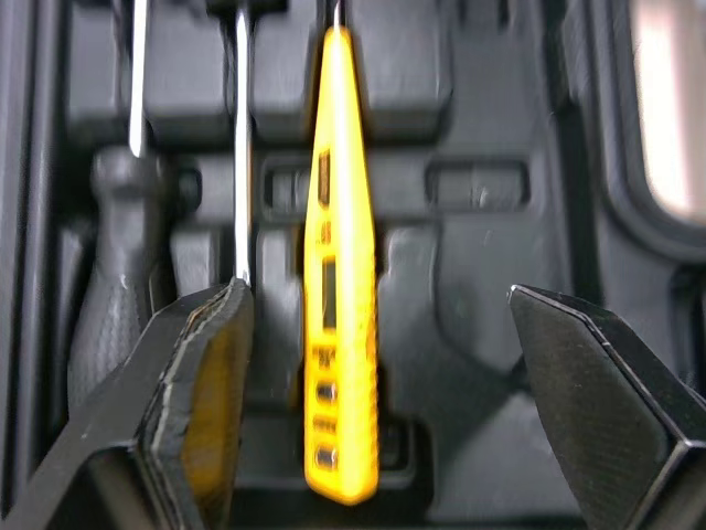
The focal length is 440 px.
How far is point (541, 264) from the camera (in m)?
0.11
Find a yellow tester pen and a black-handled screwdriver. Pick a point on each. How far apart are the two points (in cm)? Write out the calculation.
Yellow tester pen: at (339, 237), depth: about 9.8 cm
Black-handled screwdriver: at (136, 188), depth: about 10.2 cm
Offset across the image: about 5.0 cm
Depth offset = 10.2 - 9.8 = 0.4 cm
Straight-line distance = sqrt(offset across the image^2 + depth offset^2) = sqrt(5.0^2 + 0.4^2) = 5.0 cm
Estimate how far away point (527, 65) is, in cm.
11.1
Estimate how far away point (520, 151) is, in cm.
11.0
